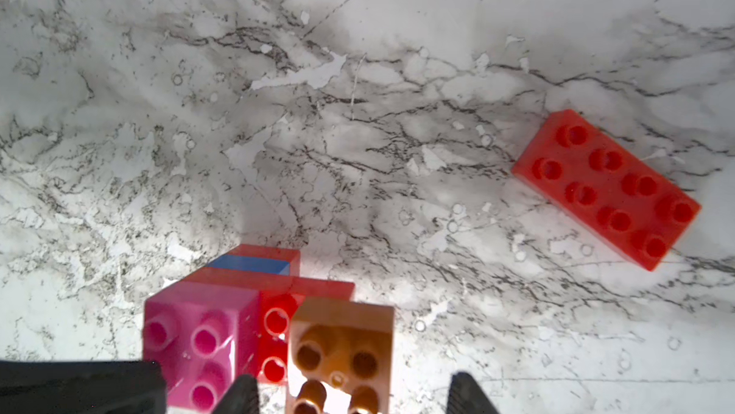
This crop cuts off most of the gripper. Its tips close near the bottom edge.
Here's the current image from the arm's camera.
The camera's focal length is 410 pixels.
Give the horizontal offset in the image from the fingertips to the loose red brick at (x=607, y=187).
A) 10.1cm to the left
B) 10.1cm to the right
Answer:
B)
How far must you still advance to be level with the loose red brick at (x=607, y=187)?
A) 23.3cm
B) 8.4cm
C) 13.9cm
Answer:
B)
How far into the scene is the orange brick at (x=340, y=370), counting from the camera?
A) 5.8cm
B) 2.8cm
C) 12.2cm
Answer:
C)
